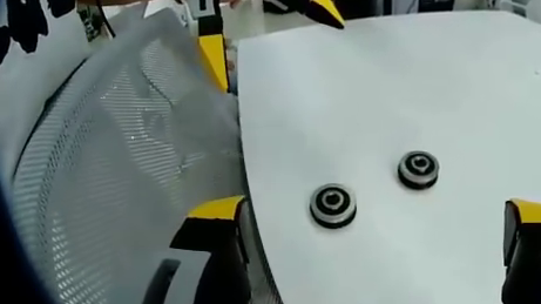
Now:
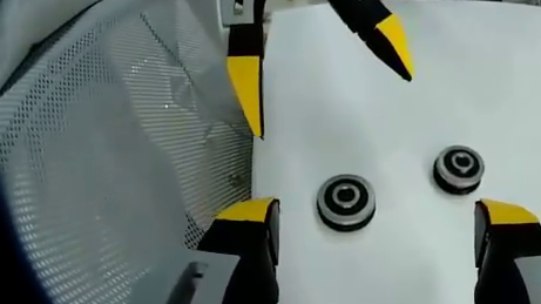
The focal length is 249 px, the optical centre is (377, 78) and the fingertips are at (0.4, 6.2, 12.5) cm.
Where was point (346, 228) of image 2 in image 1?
[336, 225]
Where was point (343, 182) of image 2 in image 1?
[329, 190]
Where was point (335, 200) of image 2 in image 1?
[324, 204]
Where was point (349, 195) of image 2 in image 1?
[335, 199]
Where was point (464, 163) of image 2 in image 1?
[421, 164]
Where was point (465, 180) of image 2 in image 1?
[424, 177]
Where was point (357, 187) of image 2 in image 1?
[340, 192]
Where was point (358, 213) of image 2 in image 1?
[343, 212]
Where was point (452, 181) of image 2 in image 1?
[414, 179]
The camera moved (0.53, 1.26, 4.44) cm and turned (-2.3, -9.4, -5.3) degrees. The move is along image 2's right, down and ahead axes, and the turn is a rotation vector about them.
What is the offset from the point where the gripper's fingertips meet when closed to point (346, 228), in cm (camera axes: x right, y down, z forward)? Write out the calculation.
Match in image 1: (336, 225)
Lens distortion: too large to triangulate
Depth by eye ≈ 14.9 cm
Right of the camera ≈ -2.2 cm
Down from the camera ≈ 10.4 cm
Offset = (right, down, depth) - fingertips = (-2.2, 10.4, 14.9) - (0.4, 6.2, 12.5) = (-2.6, 4.2, 2.4) cm
Would closing now pinch that exact spot? no
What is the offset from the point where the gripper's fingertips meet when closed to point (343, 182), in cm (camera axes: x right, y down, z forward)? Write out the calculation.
Match in image 1: (329, 190)
Lens distortion: too large to triangulate
Depth by eye ≈ 17.2 cm
Right of the camera ≈ -2.6 cm
Down from the camera ≈ 7.7 cm
Offset = (right, down, depth) - fingertips = (-2.6, 7.7, 17.2) - (0.4, 6.2, 12.5) = (-3.0, 1.5, 4.7) cm
Would closing now pinch that exact spot? no
